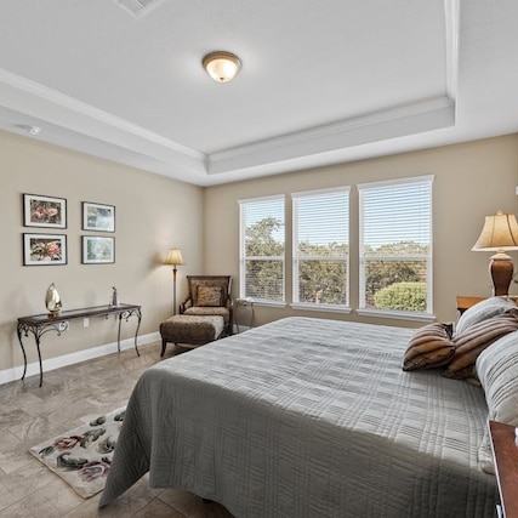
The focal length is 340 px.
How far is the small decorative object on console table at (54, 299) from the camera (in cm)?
371.7
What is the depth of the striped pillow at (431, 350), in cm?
181.8
